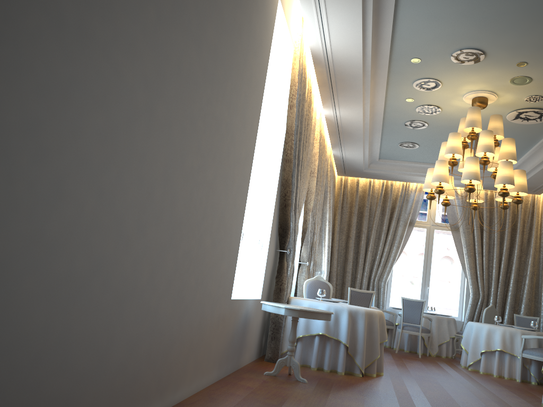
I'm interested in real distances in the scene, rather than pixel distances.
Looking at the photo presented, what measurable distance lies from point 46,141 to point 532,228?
12.0m

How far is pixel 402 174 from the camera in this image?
11.6 m

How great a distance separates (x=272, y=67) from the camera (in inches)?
256

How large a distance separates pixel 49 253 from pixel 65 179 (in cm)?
31

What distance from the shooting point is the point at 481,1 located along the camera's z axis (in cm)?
515

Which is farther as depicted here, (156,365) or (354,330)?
(354,330)

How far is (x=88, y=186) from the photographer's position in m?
2.12

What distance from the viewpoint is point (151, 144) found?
8.74 ft

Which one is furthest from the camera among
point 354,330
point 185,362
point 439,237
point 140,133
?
point 439,237

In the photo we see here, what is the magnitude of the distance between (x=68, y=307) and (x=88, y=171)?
61 centimetres

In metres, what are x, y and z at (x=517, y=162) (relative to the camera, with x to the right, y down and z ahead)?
(5.28, -0.87, 10.07)

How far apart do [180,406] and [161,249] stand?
129 cm

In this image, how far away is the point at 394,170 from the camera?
11506mm

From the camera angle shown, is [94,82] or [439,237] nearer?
[94,82]

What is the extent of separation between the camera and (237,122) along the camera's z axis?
4181mm

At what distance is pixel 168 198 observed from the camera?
2951 millimetres

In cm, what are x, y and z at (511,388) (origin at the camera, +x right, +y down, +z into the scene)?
(351, 270, 686)

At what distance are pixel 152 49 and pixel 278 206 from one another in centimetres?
399

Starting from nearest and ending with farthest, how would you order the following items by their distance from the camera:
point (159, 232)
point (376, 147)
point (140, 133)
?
point (140, 133), point (159, 232), point (376, 147)

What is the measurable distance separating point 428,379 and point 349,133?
4.69 m

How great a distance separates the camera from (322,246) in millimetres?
11007

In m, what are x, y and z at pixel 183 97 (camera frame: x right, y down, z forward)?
(-0.56, -0.68, 3.01)

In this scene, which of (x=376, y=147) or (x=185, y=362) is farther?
(x=376, y=147)
